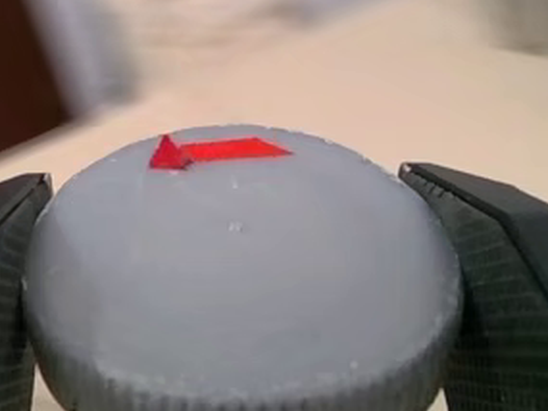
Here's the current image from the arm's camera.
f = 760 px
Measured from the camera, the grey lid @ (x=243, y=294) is 0.08 m away.
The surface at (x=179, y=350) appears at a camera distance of 0.07 m.
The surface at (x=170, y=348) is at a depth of 0.07 m.
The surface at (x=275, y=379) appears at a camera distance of 0.07 m.
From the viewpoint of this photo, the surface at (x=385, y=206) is 0.09 m away.
